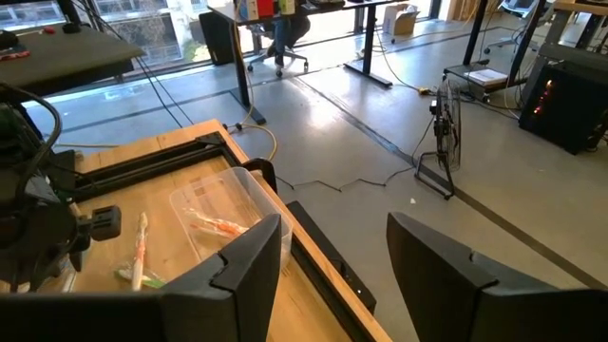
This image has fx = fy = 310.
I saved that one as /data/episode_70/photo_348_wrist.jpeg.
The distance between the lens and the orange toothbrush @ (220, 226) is 1.7 feet.
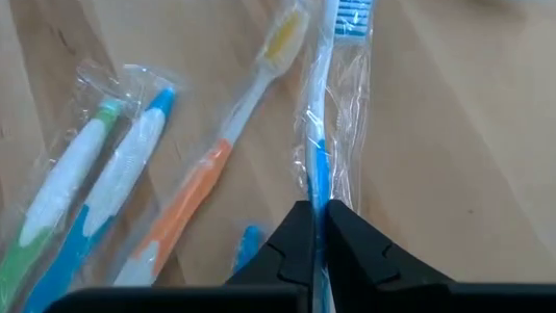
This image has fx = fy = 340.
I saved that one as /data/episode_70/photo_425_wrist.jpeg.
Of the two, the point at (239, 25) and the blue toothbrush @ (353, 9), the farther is the point at (239, 25).
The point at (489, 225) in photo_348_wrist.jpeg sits 5.5 feet from the camera.
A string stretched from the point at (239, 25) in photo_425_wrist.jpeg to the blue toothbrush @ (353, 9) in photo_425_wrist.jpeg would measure 0.2 feet.
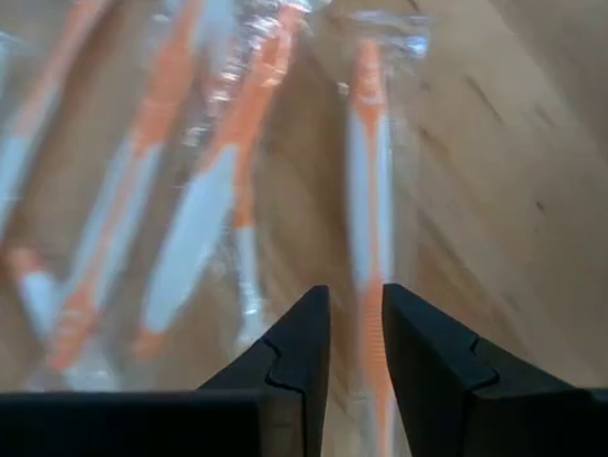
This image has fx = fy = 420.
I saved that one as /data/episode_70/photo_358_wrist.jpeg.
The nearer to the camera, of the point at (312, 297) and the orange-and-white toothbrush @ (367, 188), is the point at (312, 297).
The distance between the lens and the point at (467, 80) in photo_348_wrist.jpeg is 9.5 feet.
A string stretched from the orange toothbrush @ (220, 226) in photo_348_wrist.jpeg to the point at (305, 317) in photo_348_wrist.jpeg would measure 0.7 feet.
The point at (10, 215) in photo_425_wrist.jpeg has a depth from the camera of 0.5 feet.
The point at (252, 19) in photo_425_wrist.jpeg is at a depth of 0.5 feet.
